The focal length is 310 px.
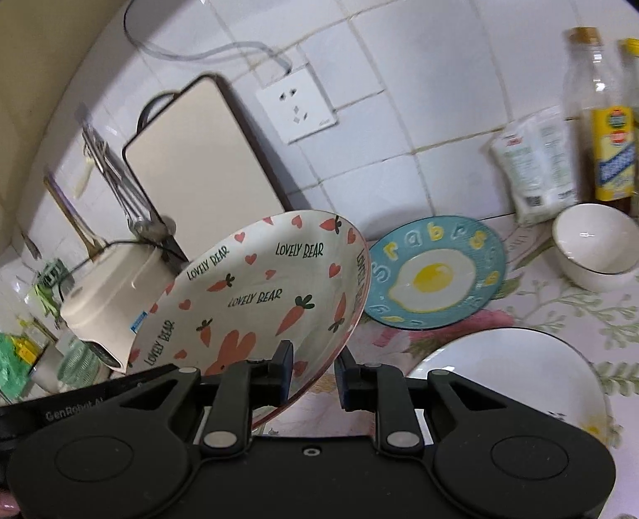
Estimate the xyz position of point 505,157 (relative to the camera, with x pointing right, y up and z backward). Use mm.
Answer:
(238, 135, -329)

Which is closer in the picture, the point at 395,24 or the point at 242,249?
the point at 242,249

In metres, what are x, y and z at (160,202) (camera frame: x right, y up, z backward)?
(-0.307, 0.114, -0.537)

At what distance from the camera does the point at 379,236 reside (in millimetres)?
514

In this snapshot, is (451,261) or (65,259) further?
(65,259)

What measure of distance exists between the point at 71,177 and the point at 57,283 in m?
0.57

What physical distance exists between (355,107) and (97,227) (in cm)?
74.3

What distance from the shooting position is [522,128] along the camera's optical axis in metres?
0.31

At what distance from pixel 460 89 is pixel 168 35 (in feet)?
1.40

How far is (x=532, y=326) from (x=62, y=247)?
129.1cm

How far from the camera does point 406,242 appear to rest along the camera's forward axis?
0.45 metres

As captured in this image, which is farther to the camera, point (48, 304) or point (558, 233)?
point (48, 304)

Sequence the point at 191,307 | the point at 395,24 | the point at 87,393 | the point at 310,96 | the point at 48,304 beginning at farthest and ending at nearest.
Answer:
the point at 48,304 > the point at 310,96 > the point at 395,24 > the point at 191,307 > the point at 87,393

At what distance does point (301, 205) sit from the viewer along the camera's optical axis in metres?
0.51

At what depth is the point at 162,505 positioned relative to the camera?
33 mm

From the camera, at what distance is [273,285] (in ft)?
0.72

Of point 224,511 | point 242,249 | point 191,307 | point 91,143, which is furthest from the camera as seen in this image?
point 91,143

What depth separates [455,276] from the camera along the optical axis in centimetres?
36.6

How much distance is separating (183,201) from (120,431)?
0.53m

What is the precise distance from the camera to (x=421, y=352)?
31.5 centimetres

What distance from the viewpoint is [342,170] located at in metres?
0.45

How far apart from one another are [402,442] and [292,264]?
6.98 inches

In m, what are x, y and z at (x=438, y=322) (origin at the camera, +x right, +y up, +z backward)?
(0.129, -0.067, -0.314)
